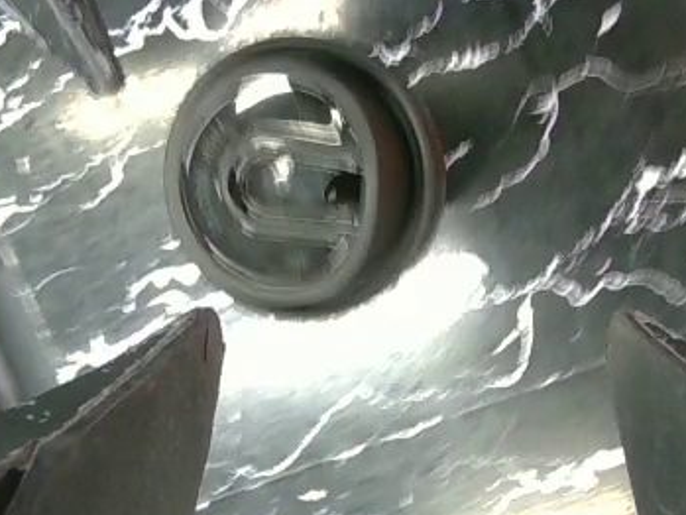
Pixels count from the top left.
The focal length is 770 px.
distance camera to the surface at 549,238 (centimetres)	31.9
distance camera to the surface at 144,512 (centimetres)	11.2
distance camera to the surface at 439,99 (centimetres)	32.1
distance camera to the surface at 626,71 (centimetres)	30.2
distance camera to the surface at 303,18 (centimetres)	32.9
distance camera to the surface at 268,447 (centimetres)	36.2
